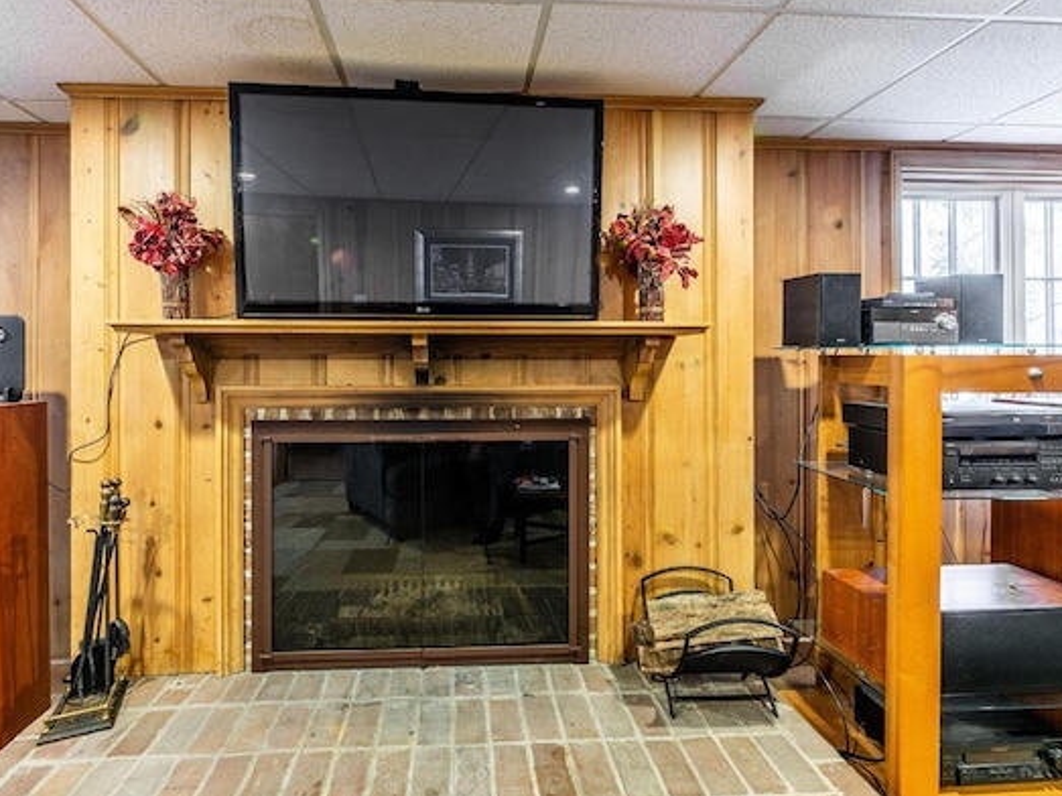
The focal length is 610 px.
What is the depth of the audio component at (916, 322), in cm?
224.2
